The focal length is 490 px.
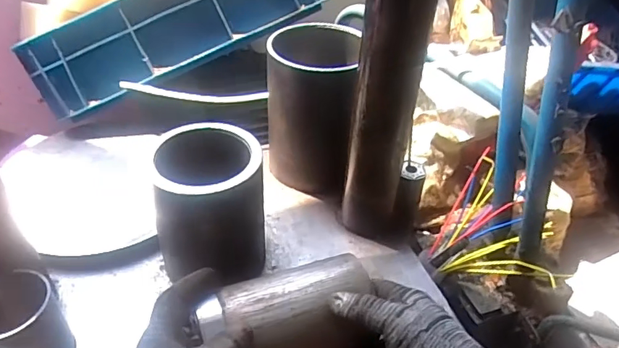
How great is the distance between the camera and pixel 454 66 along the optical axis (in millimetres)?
875

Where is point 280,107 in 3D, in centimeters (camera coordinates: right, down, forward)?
(-3.5, -8.2, 59.7)

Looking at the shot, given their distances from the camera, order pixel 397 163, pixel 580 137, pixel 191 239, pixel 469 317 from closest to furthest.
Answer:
pixel 191 239, pixel 397 163, pixel 469 317, pixel 580 137

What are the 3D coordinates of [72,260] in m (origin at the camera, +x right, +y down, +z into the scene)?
(-0.257, 0.094, 0.527)

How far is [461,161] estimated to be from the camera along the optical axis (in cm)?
78.5

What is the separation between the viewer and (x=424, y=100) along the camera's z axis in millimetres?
813

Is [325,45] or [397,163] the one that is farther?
[325,45]

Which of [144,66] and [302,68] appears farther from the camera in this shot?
[144,66]

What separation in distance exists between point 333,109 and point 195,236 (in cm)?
22.2

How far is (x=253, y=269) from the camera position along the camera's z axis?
524 mm

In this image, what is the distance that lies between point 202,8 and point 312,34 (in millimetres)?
158

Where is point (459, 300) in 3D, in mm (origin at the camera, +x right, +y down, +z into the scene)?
(200, 170, 650)

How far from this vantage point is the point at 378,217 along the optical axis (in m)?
0.597

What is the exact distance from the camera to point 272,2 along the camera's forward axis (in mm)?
690

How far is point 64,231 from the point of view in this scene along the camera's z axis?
54.7 centimetres

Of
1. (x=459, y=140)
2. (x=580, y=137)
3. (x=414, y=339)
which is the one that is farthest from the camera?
(x=580, y=137)

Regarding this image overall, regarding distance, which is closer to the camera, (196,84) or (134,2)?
(134,2)

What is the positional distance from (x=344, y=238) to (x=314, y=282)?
0.167 meters

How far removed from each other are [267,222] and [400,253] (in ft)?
0.548

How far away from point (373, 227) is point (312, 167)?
10.9cm

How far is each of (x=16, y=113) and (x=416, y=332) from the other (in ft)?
3.014

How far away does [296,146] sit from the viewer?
614 millimetres

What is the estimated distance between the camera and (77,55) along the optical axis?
2.177 feet
